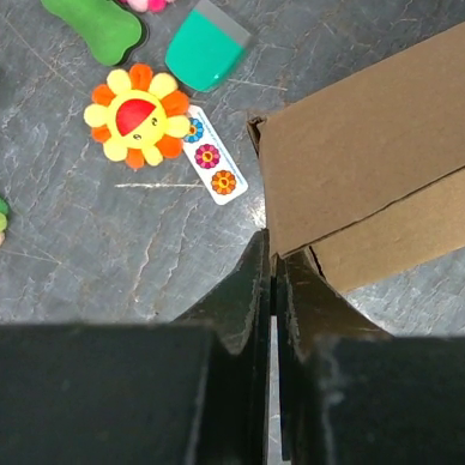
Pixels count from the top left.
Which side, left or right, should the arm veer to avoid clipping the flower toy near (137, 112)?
Right.
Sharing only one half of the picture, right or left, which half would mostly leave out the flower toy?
Right.
